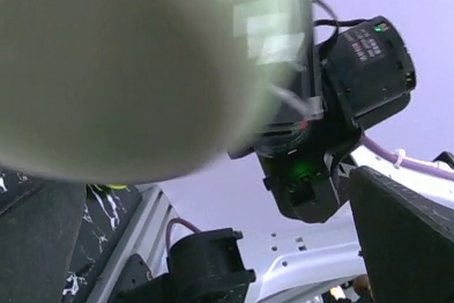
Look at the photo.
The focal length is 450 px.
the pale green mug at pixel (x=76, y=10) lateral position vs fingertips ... 1.7 centimetres to the left
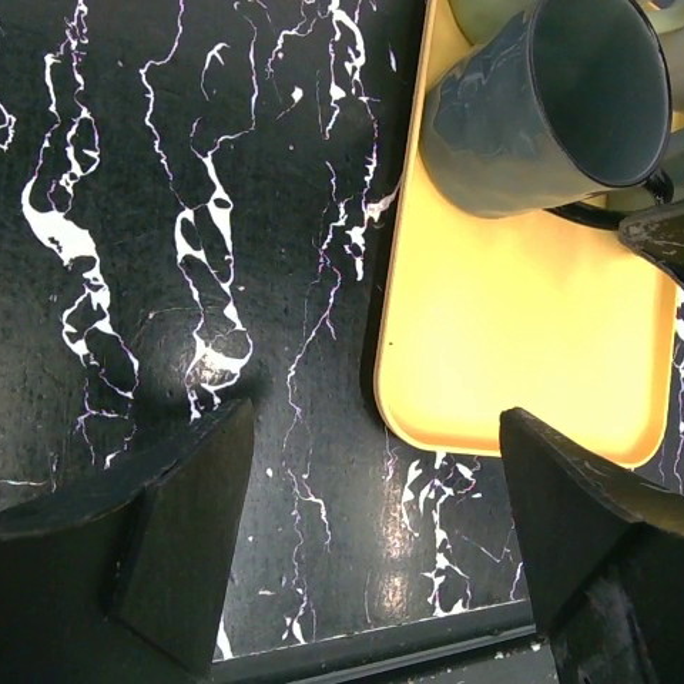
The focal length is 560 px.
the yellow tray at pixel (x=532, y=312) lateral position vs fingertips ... 8.6 centimetres to the right
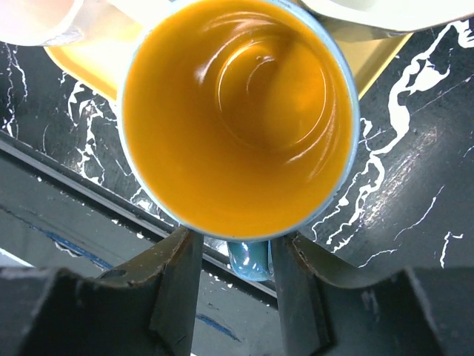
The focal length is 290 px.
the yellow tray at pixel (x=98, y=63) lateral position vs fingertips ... 10.6 centimetres to the left
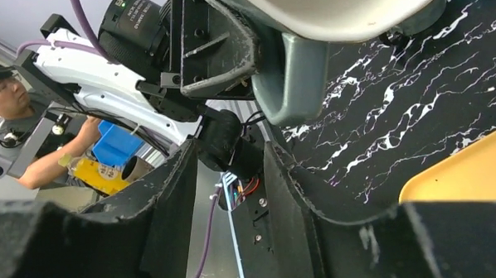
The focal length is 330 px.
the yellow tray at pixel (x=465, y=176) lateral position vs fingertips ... 24.7 centimetres to the right
